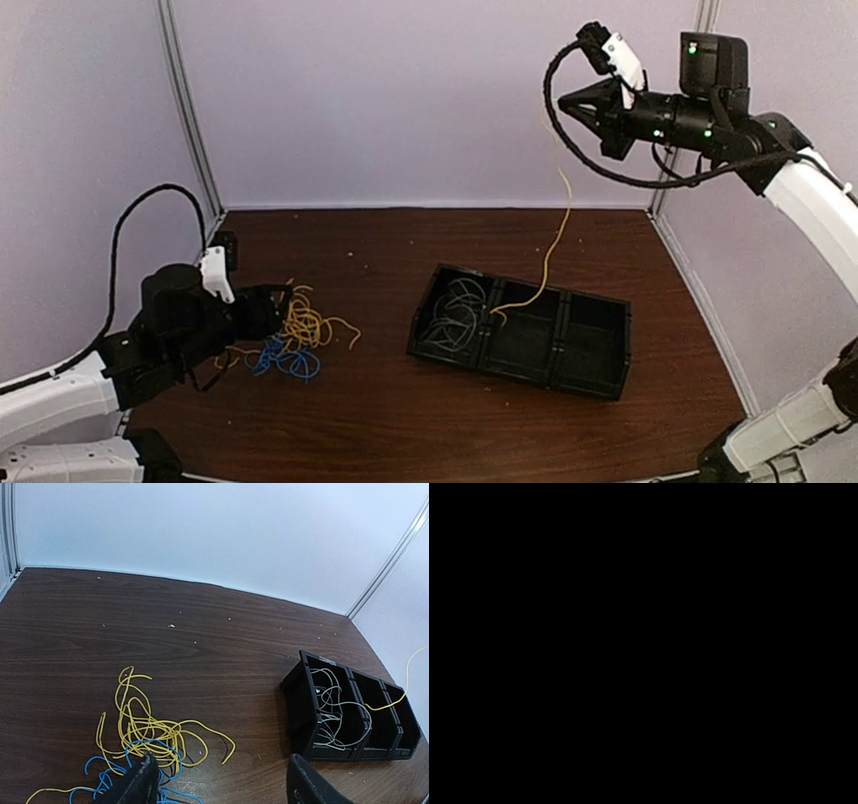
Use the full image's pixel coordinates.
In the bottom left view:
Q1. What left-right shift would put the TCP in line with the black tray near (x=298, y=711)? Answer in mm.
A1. right by 121 millimetres

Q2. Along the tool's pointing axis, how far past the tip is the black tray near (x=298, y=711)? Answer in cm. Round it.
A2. 20 centimetres

